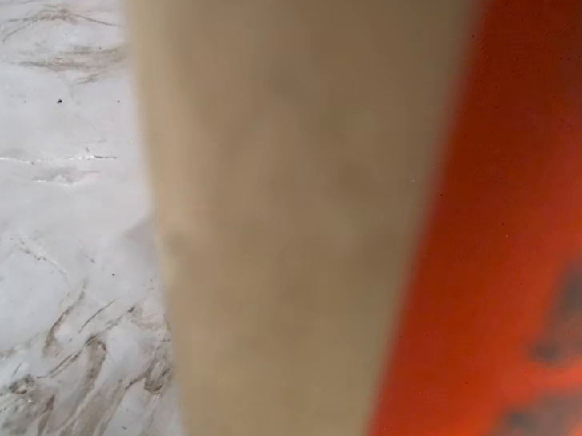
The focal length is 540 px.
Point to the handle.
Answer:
(291, 161)

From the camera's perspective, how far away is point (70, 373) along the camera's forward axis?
0.783 feet

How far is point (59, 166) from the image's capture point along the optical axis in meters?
0.289

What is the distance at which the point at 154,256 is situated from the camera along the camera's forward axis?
26.7 cm

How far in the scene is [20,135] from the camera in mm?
297

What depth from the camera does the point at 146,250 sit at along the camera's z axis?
0.269m

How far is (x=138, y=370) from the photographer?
0.241 meters
